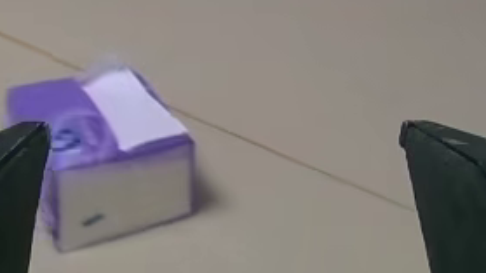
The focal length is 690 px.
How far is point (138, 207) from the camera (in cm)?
43.5
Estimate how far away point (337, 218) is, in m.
0.453
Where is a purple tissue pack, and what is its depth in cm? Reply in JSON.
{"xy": [119, 178], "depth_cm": 42.0}
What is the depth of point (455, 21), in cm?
75.3
